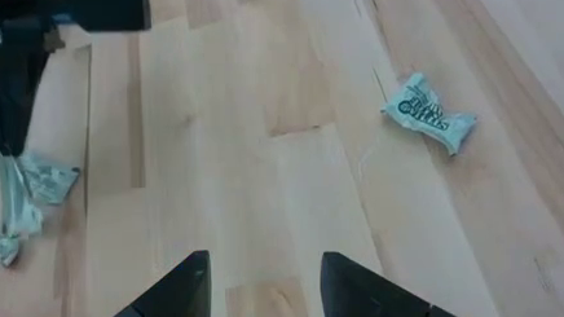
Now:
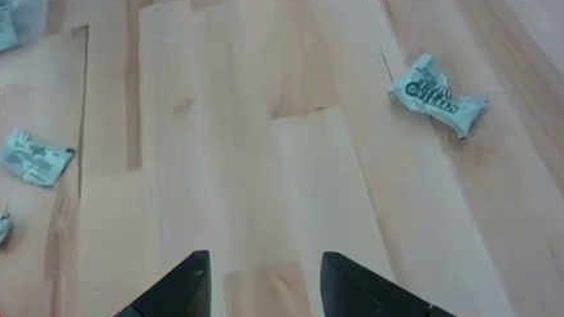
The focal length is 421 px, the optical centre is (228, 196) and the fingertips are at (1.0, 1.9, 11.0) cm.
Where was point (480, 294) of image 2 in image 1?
[471, 305]
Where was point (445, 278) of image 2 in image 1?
[438, 291]
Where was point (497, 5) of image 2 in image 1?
[486, 24]
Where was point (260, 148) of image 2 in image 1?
[259, 165]
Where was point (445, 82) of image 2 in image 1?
[436, 99]
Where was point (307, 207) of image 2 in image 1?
[304, 223]
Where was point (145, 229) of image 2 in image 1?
[149, 246]
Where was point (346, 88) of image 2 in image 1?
[341, 107]
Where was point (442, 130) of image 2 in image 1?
[434, 147]
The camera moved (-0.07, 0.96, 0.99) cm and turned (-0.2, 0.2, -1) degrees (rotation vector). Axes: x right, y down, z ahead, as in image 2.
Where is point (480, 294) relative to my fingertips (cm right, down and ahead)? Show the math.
Same point in image 1: (471, 305)
Lens distortion: small
Without the rotation = (471, 305) rotated by (0.2, -0.2, 1) degrees = (467, 307)
Disparity in x = 467 - 480 = -13 px
Pixels from centre = 467 - 228 = 239 px
Depth = (focal length * move right - pixels from centre * move ahead) / disparity = (421 * (-0.07) - 239 * 0.99) / (-13) = (-29.47 - 236.61) / (-13) = -266.08 / (-13) = 20.5 cm
Right of the camera = (x - centre x) * depth / focal length = (480 - 228) * 20.5 / 421 = 12.3 cm
Down from the camera = (y - centre y) * depth / focal length = (294 - 196) * 20.5 / 421 = 4.8 cm
From the fingertips = (right, down, depth) - fingertips = (12.3, 4.8, 20.5) - (1.0, 1.9, 11.0) = (11.3, 2.9, 9.5) cm
Between the fingers? no
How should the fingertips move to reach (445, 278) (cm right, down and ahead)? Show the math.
Same point in image 1: (438, 291)
Lens distortion: small
Without the rotation = (438, 291) rotated by (0.2, -0.2, 1) degrees = (434, 293)
Disparity in y = 293 - 278 = 15 px
Pixels from centre = 293 - 196 = 97 px
Depth = (focal length * move down - pixels from centre * move ahead) / disparity = (421 * 0.96 - 97 * 0.99) / 15 = (404.16 - 96.03) / 15 = 308.13 / 15 = 20.5 cm
Right of the camera ~ 10.7 cm
Down from the camera ~ 4.1 cm
From the fingertips = (right, down, depth) - fingertips = (10.7, 4.1, 20.5) - (1.0, 1.9, 11.0) = (9.7, 2.2, 9.5) cm
Between the fingers? no
